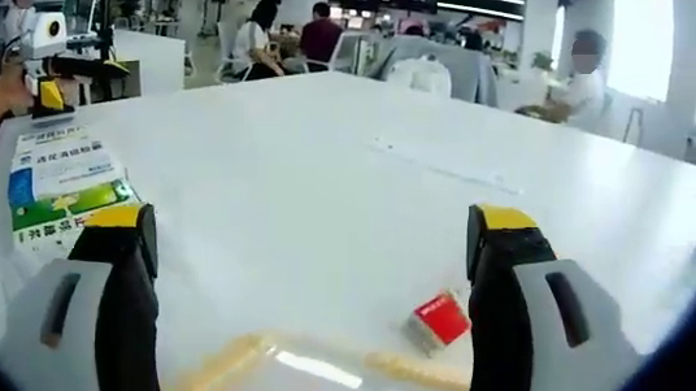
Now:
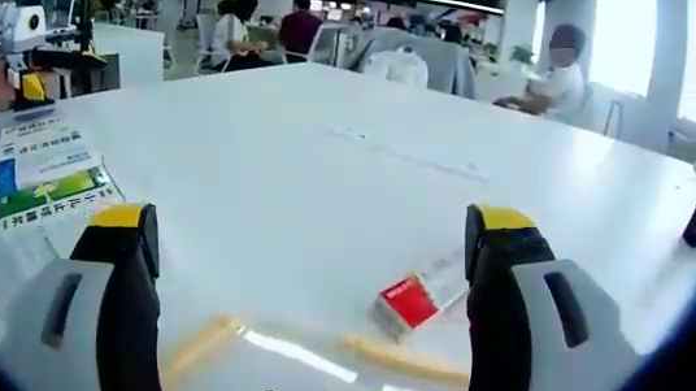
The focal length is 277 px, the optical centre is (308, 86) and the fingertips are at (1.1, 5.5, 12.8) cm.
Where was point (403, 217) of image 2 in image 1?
[432, 231]
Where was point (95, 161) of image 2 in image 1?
[118, 173]
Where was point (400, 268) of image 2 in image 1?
[429, 282]
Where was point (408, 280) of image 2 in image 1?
[442, 297]
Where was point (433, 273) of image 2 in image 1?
[465, 288]
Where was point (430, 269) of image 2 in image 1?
[462, 285]
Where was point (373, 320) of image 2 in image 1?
[406, 336]
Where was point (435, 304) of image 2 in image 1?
[467, 319]
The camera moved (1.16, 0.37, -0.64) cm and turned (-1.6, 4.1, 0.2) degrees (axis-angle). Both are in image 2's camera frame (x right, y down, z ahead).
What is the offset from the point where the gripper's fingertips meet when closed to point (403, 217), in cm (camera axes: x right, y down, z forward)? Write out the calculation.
Same point in image 1: (432, 231)
Lens distortion: too large to triangulate
Estimated depth ≈ 26.9 cm
Right of the camera ≈ 10.4 cm
Down from the camera ≈ 14.5 cm
From the fingertips = (right, down, depth) - fingertips = (10.4, 14.5, 26.9) - (1.1, 5.5, 12.8) = (9.3, 9.0, 14.1) cm
Would the fingertips close on that exact spot? no
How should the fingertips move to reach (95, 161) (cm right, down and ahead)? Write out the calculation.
Same point in image 1: (118, 173)
Lens distortion: too large to triangulate
Estimated depth ≈ 18.5 cm
Right of the camera ≈ -19.1 cm
Down from the camera ≈ 6.7 cm
From the fingertips = (right, down, depth) - fingertips = (-19.1, 6.7, 18.5) - (1.1, 5.5, 12.8) = (-20.2, 1.2, 5.7) cm
Would the fingertips close on that exact spot? no
